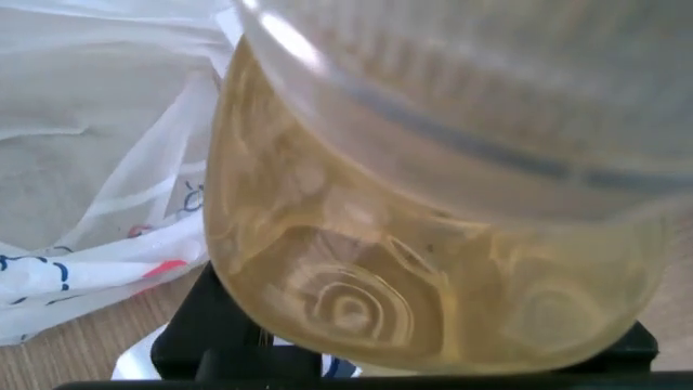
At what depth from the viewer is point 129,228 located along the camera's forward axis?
9.75 inches

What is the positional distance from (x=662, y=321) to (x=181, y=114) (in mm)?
469

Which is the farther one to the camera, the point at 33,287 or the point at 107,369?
the point at 107,369

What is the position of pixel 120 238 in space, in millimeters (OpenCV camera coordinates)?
(-153, 32, 241)

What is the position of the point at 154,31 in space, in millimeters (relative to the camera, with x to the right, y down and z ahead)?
(-157, -132, 291)

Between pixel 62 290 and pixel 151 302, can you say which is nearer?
pixel 62 290

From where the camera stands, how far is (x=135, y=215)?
0.834 ft

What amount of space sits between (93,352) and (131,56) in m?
0.23

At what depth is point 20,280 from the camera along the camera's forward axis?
148mm

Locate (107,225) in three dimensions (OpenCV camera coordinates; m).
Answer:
(-0.163, 0.023, 0.241)

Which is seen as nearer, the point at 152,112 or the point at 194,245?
the point at 194,245

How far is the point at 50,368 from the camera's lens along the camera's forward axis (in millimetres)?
193

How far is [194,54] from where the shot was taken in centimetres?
32.8

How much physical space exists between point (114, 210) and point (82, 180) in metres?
0.03

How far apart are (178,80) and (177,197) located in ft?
0.41

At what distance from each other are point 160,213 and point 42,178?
79 millimetres

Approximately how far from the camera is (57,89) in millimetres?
271

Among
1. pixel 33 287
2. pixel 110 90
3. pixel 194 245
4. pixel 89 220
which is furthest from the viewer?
pixel 110 90

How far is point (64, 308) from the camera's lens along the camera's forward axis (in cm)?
17.7

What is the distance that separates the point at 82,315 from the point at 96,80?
18.8 centimetres

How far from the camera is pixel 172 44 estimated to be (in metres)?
0.31

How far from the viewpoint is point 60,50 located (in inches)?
10.23

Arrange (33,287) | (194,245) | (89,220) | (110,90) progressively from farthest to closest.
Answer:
(110,90) > (89,220) > (194,245) > (33,287)
